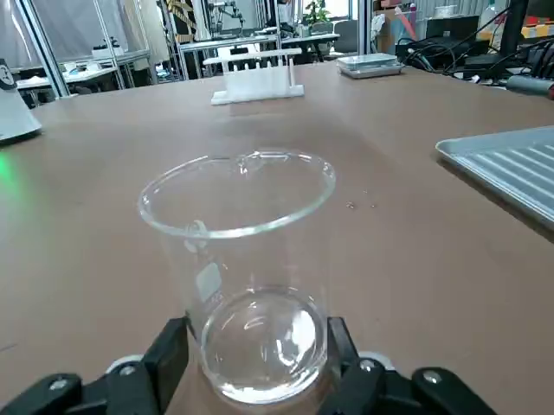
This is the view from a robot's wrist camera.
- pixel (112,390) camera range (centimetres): 9.2
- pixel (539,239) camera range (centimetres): 23.6
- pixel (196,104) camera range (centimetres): 84.4
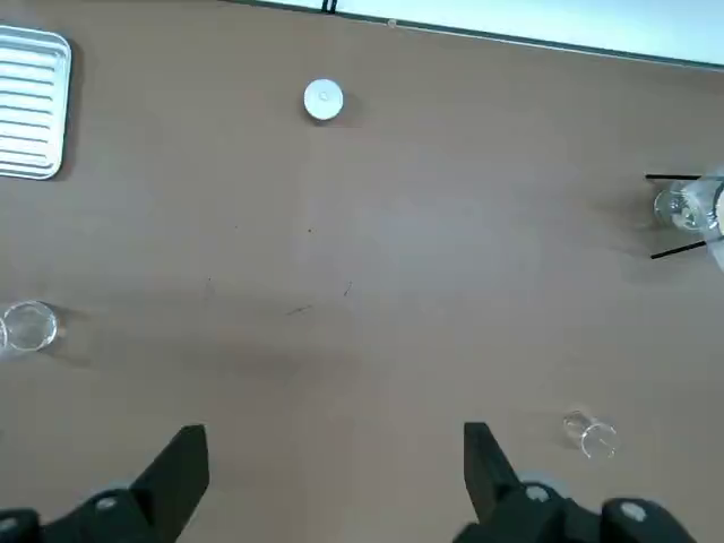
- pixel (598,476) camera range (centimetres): 64.1
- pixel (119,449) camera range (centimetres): 61.9
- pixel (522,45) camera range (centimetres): 62.1
